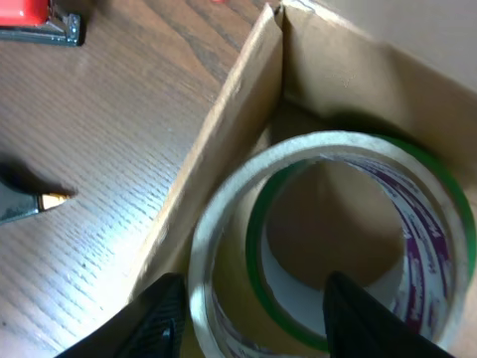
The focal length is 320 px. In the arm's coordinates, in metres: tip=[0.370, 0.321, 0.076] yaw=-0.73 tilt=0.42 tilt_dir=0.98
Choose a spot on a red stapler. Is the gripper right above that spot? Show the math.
Red stapler: pixel (21, 20)
Where the gripper would land: (263, 239)
Error right in the image ≈ -0.107 m
Error up in the image ≈ 0.103 m
Image right, in the arm's axes = (cos(yaw), sin(yaw)) = (cos(-0.73), sin(-0.73)) = (0.745, -0.667)
Image up, in the arm's axes = (-sin(yaw), cos(yaw)) = (0.667, 0.745)
Move = error right · image right + error up · image up = -0.107 · (0.745, -0.667) + 0.103 · (0.667, 0.745) = (-0.011, 0.148) m
New position = tip + move = (0.370, 0.321) + (-0.011, 0.148) = (0.359, 0.469) m
Distance to move = √((-0.011)² + 0.148²) = 0.148 m
Lined up (within 0.02 m)? 0.148 ≥ 0.02, so no
